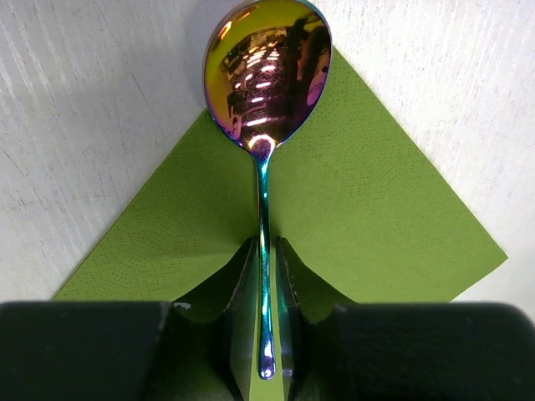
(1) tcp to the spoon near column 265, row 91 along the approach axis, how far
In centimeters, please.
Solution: To be level with the spoon near column 265, row 91, the gripper must still advance 1cm.
